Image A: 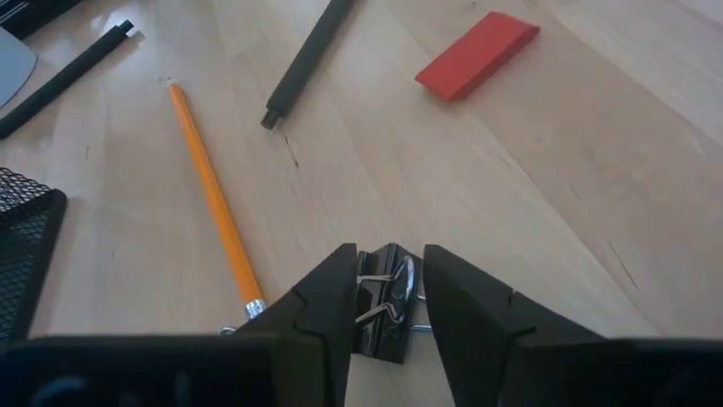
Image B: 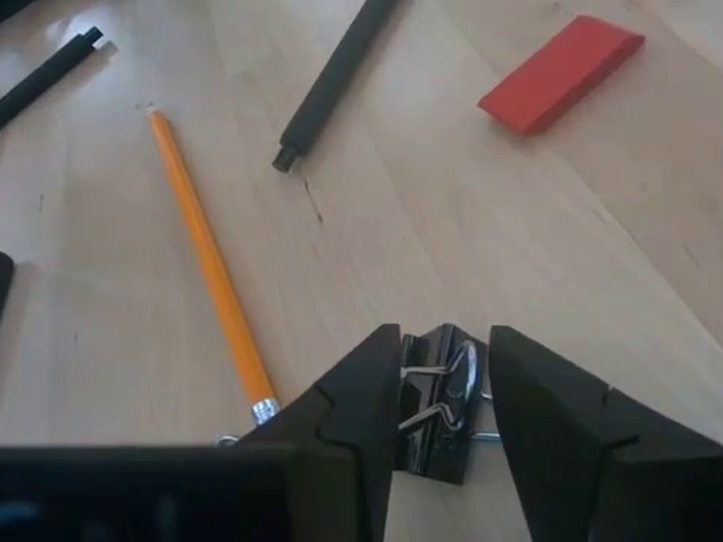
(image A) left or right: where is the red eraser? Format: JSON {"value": "right"}
